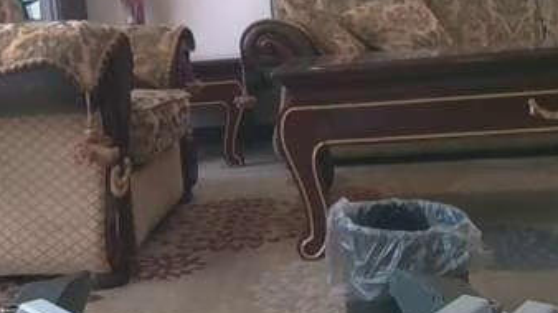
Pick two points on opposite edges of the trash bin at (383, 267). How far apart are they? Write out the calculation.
Actual span ≈ 23.5 cm
Endpoints: (329, 267), (469, 267)
Span in the image = 469 - 329 = 140 px
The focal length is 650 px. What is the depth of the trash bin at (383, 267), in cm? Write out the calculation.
Distance from the camera = focal length × actual span / span in the image = 650 × 23.5 / 140 = 109.1 cm
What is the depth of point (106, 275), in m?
1.648
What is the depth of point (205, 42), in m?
3.809
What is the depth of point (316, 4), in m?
3.364
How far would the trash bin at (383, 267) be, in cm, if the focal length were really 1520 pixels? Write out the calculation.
Distance from the camera = focal length × actual span / span in the image = 1520 × 23.5 / 140 = 255.1 cm
